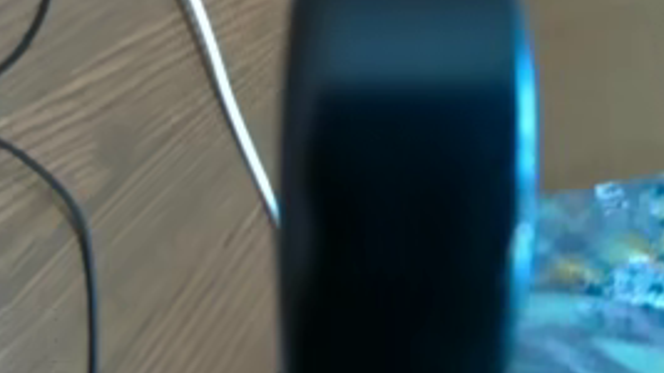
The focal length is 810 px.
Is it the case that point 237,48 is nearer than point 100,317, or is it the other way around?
point 100,317

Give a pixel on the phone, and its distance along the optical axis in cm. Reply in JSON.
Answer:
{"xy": [391, 120], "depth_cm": 4.0}

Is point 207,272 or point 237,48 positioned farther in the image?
point 237,48

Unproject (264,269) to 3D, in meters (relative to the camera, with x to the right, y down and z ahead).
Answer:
(-0.053, 0.065, 0.648)

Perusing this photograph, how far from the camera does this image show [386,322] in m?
0.046

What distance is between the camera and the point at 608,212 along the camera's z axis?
104.2cm

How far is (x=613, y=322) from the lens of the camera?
1130mm

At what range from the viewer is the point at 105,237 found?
1.740 ft

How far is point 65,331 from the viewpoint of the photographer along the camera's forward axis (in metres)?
0.495

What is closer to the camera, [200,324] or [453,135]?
[453,135]

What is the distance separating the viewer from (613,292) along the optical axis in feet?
3.623

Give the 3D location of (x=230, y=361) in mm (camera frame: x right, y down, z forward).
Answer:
(-74, 126, 601)

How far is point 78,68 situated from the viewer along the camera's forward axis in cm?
53.3

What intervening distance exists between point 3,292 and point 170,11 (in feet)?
0.823

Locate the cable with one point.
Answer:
(93, 304)

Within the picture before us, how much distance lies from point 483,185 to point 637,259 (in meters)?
1.098

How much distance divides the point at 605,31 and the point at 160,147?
557 mm

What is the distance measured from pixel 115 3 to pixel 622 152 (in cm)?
65.5

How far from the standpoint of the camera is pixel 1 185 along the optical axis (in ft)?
1.559
